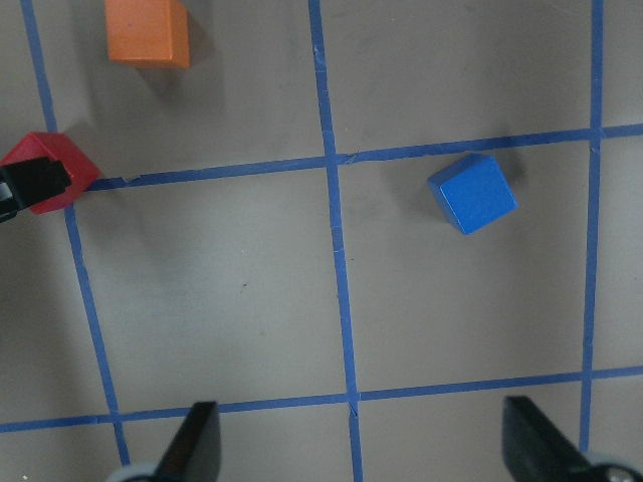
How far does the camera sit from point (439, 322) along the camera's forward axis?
17.98 inches

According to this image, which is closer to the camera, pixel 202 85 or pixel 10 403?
pixel 202 85

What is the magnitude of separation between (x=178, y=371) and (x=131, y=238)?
0.141 m

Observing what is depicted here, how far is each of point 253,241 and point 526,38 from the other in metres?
0.298

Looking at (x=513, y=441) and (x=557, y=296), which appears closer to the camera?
(x=513, y=441)

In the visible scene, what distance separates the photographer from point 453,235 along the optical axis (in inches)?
17.20

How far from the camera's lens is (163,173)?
425mm

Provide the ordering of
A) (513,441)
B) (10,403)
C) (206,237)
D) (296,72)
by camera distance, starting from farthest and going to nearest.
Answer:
(10,403), (206,237), (296,72), (513,441)

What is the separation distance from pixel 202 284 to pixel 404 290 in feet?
0.636

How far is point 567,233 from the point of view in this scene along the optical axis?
436 mm

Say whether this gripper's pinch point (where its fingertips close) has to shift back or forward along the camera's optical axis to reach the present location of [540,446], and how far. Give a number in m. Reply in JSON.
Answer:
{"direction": "back", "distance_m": 0.041}

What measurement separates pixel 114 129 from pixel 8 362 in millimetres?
262

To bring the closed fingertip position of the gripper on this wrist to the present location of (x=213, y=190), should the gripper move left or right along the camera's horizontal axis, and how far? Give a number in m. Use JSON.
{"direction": "left", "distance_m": 0.113}

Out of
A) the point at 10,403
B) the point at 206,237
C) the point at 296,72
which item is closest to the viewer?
the point at 296,72

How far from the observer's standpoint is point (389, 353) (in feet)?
1.524

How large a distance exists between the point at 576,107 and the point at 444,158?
12.2cm

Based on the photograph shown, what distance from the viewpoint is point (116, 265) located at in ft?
1.459

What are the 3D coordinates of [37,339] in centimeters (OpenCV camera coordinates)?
(-28.4, 9.8, 46.2)

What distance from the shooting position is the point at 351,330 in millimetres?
459

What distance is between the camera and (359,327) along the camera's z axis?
458mm

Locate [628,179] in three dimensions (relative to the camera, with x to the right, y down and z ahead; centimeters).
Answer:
(27.8, -5.6, 42.4)

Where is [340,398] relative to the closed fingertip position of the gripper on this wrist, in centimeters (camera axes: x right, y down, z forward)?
(0.5, 10.2, 31.5)

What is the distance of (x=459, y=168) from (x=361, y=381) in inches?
9.08

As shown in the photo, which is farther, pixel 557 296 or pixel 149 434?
pixel 149 434

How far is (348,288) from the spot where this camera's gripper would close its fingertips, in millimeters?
289

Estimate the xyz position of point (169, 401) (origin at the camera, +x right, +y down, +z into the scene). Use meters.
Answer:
(-0.158, 0.164, 0.477)

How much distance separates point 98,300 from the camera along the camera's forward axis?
45.3 centimetres
